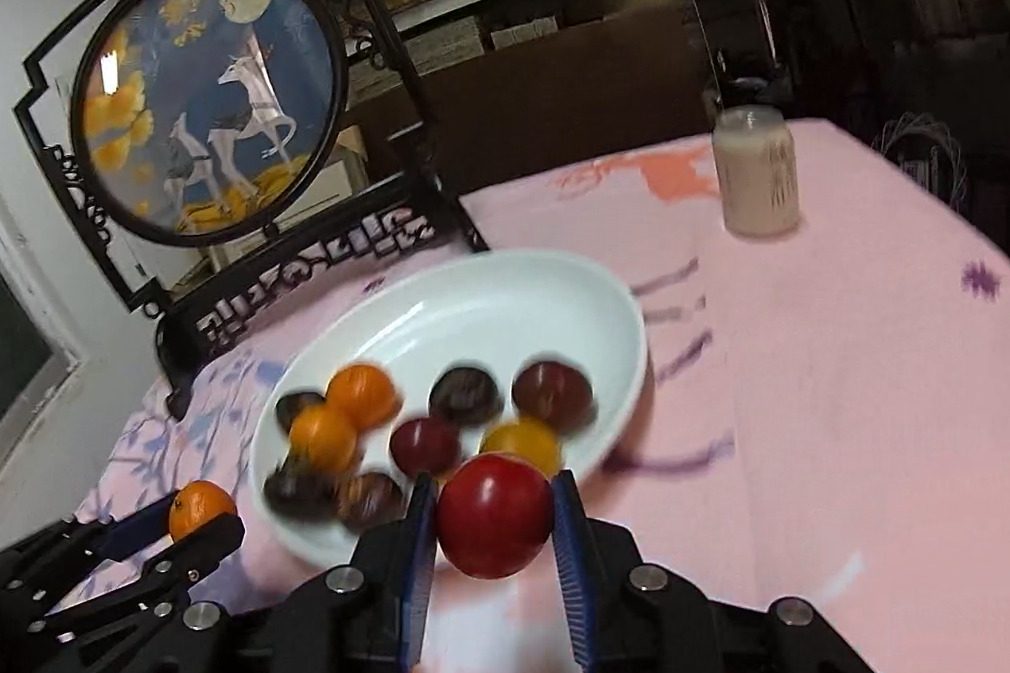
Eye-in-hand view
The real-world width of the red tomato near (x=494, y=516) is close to 0.029 metres.
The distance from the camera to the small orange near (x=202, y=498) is 0.183 metres.
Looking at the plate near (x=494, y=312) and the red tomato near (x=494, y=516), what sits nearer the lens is the red tomato.
